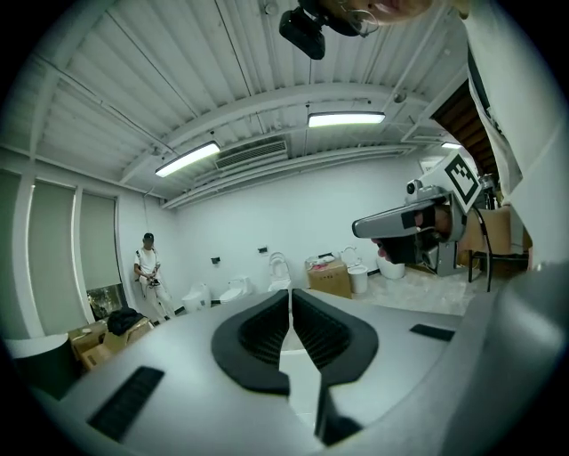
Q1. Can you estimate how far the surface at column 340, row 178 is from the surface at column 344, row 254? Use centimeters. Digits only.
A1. 155.9

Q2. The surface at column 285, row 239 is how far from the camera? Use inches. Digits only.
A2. 105.0

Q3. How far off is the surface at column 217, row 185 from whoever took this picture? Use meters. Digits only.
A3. 2.448

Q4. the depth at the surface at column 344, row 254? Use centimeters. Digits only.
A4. 236.8

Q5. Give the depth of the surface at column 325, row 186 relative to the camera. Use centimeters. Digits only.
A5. 264.5

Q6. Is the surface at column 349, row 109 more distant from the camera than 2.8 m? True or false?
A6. False.

